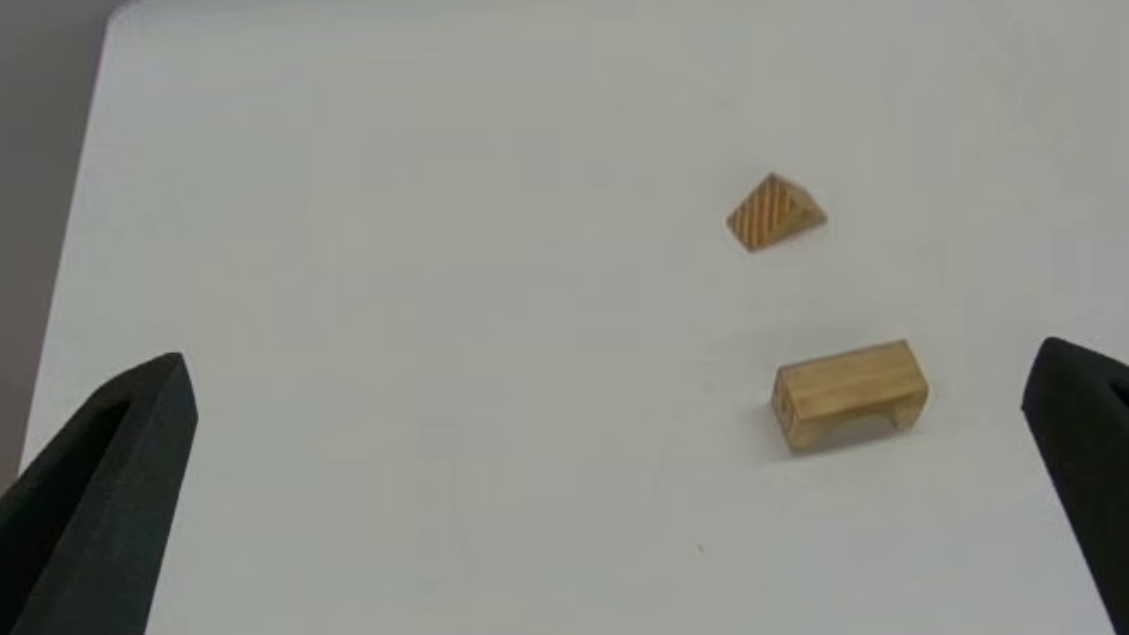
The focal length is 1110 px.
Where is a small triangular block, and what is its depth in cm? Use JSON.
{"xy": [774, 214], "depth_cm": 56.2}
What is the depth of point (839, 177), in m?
0.584
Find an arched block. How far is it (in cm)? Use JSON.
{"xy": [849, 394], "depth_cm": 48.0}
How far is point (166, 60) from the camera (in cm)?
66.4
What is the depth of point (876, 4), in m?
0.652
